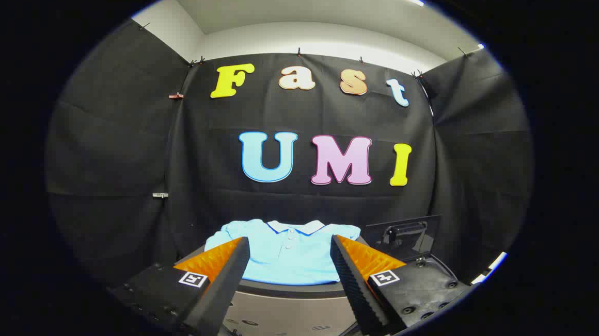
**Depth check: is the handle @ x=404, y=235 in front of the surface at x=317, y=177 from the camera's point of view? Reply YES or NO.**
YES

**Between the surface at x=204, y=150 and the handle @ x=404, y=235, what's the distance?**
110.9 cm

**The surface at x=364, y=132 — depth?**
96.0 cm

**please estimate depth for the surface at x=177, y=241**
82.2 cm

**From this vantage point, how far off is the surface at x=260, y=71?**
93.1 cm

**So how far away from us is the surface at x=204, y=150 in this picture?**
89.6 cm

